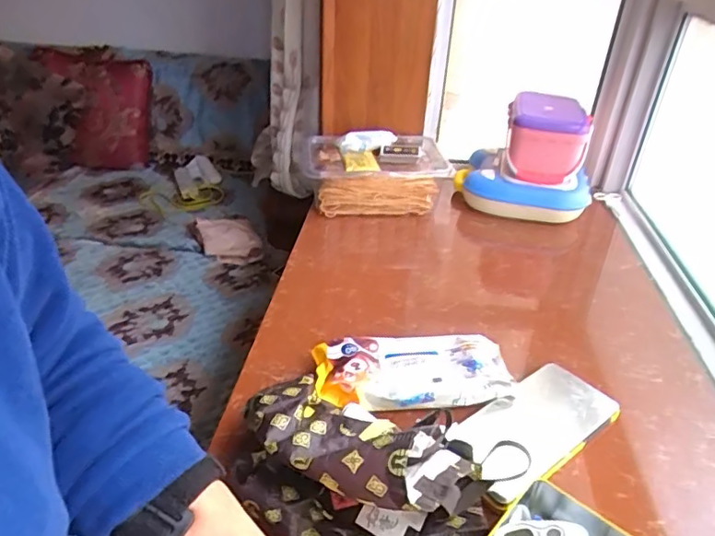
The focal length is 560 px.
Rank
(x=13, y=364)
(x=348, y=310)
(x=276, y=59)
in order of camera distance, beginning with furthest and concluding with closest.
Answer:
(x=276, y=59)
(x=348, y=310)
(x=13, y=364)

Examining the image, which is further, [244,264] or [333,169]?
[244,264]

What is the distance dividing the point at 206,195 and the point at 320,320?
1.550m

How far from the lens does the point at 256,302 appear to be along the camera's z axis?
1671 millimetres

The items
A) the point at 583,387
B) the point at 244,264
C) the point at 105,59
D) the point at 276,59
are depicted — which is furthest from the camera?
the point at 105,59

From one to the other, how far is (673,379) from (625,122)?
3.115 ft

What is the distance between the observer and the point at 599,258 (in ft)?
3.875

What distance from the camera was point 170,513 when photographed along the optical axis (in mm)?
320

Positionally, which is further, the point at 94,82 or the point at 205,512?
the point at 94,82

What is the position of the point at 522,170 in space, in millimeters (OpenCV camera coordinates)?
(386, -227, 1295)

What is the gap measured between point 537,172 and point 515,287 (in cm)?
31.4

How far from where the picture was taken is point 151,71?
7.922 ft

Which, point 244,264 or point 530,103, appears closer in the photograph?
point 530,103

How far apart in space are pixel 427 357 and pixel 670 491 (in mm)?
344

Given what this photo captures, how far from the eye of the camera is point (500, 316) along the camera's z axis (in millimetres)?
1002

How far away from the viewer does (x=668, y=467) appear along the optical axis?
0.716 meters

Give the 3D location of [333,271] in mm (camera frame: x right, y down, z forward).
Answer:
(-51, 7, 1157)

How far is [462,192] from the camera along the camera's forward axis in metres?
1.393

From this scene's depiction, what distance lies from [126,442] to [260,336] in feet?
1.928

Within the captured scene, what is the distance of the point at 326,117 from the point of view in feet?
5.114

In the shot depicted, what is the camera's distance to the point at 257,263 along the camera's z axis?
1.855 meters

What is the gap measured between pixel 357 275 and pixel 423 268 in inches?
5.53

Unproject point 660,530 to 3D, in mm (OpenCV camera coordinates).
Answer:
(352, 305, 646)
